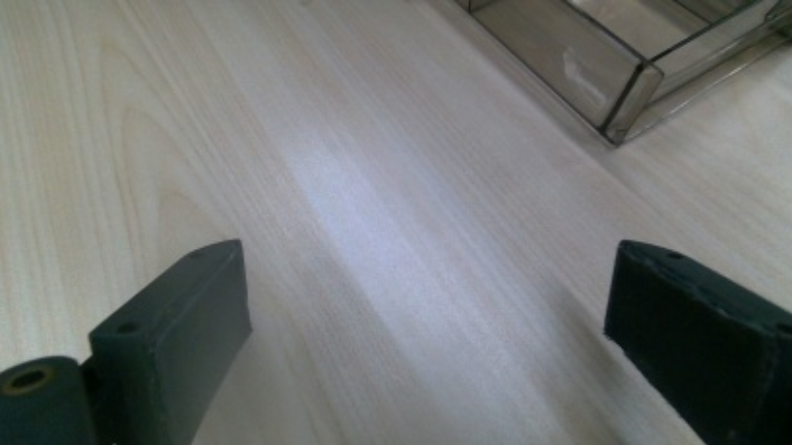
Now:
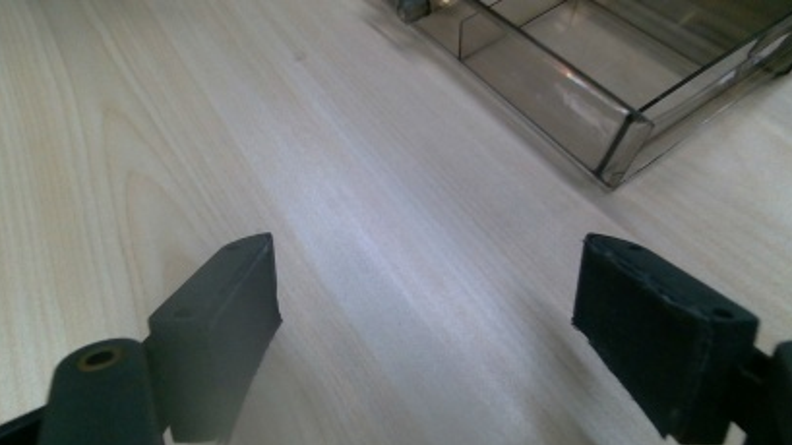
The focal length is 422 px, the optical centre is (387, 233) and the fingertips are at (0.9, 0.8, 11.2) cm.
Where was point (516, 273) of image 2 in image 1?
[513, 223]
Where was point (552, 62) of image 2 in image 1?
[563, 9]
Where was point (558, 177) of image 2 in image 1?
[562, 131]
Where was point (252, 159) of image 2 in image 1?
[253, 100]
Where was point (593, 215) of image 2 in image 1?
[595, 171]
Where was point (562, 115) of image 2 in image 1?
[569, 67]
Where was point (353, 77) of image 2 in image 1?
[359, 24]
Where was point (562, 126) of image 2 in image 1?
[569, 80]
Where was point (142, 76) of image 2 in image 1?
[142, 13]
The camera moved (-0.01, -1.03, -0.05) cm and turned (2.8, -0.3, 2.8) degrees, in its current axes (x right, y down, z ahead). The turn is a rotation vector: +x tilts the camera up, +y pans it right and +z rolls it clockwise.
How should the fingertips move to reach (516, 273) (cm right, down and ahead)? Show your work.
Same point in image 1: (513, 223)
Lens distortion: small
Without the rotation = (513, 223) rotated by (-2.8, 0.3, -2.8) degrees = (515, 237)
Shift in y = 237 - 273 = -36 px
Pixels from centre = 237 - 233 = 4 px
Depth = (focal length × move down - pixels from centre × move ahead) / shift = (422 × (-1.03) - 4 × (-0.05)) / (-36) = (-434.66 - (-0.2)) / (-36) = -434.46 / (-36) = 12.1 cm
Right of the camera = (x - centre x) × depth / focal length = (516 - 387) × 12.1 / 422 = 3.7 cm
Down from the camera = (y - centre y) × depth / focal length = (273 - 233) × 12.1 / 422 = 1.1 cm
Offset = (right, down, depth) - fingertips = (3.7, 1.1, 12.1) - (0.9, 0.8, 11.2) = (2.8, 0.3, 0.9) cm
Between the fingers? maybe
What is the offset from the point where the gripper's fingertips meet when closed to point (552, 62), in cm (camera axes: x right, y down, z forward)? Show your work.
Same point in image 1: (563, 9)
Lens distortion: small
Without the rotation = (563, 9) rotated by (-2.8, 0.3, -2.8) degrees = (551, 26)
Shift in y = 26 - 62 = -36 px
Pixels from centre = 26 - 233 = -207 px
Depth = (focal length × move down - pixels from centre × move ahead) / shift = (422 × (-1.03) - (-207) × (-0.05)) / (-36) = (-434.66 - 10.35) / (-36) = -445.01 / (-36) = 12.4 cm
Right of the camera = (x - centre x) × depth / focal length = (552 - 387) × 12.4 / 422 = 4.8 cm
Down from the camera = (y - centre y) × depth / focal length = (62 - 233) × 12.4 / 422 = -5.0 cm
Offset = (right, down, depth) - fingertips = (4.8, -5.0, 12.4) - (0.9, 0.8, 11.2) = (3.9, -5.8, 1.2) cm
Between the fingers? no
